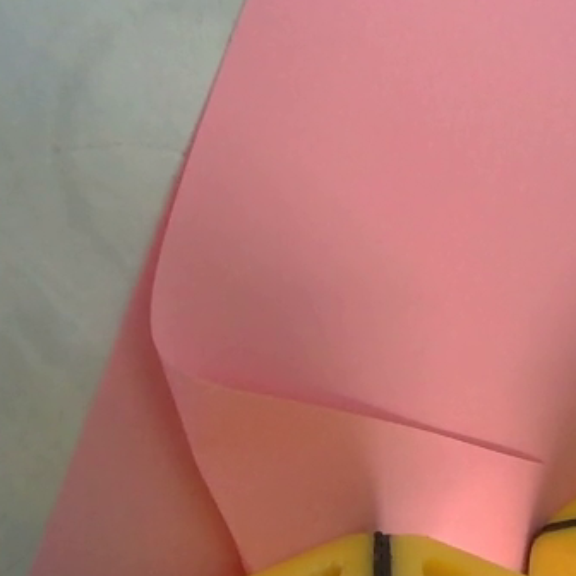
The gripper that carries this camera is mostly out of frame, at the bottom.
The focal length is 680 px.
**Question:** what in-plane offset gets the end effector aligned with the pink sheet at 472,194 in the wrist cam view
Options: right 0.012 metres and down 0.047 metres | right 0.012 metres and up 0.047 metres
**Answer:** right 0.012 metres and up 0.047 metres

